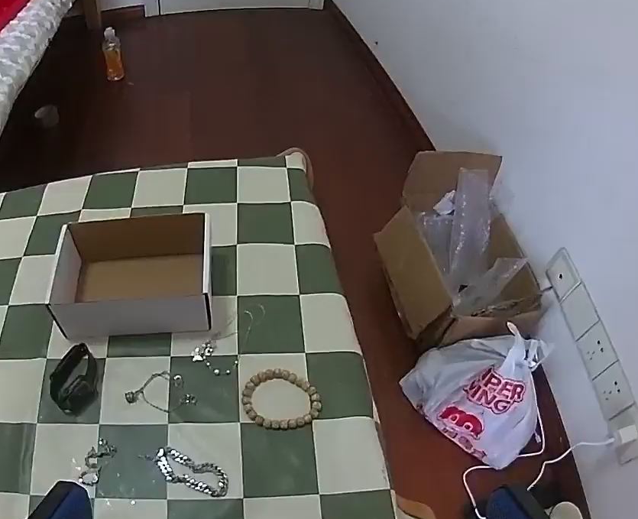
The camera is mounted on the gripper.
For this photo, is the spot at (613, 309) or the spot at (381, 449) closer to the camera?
I'd say the spot at (381, 449).
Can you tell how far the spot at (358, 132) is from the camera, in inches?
Roughly 62.4 inches.
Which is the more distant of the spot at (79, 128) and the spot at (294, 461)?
The spot at (79, 128), I'd say.
